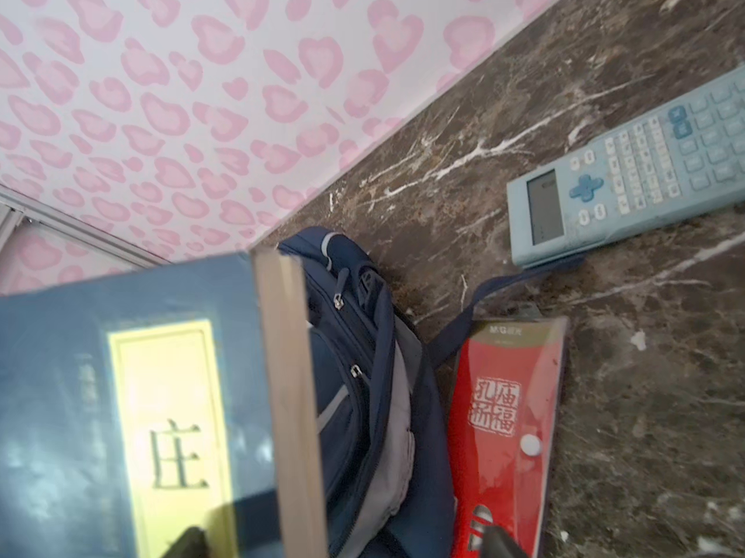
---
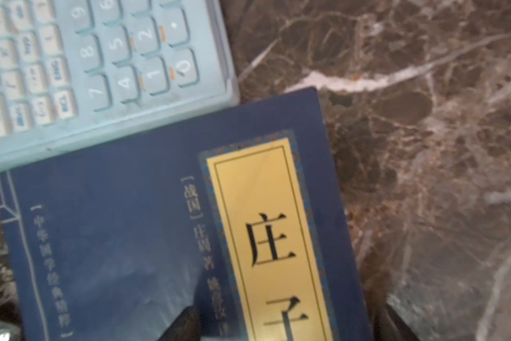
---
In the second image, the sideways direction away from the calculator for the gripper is right.
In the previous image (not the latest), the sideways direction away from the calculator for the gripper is left.
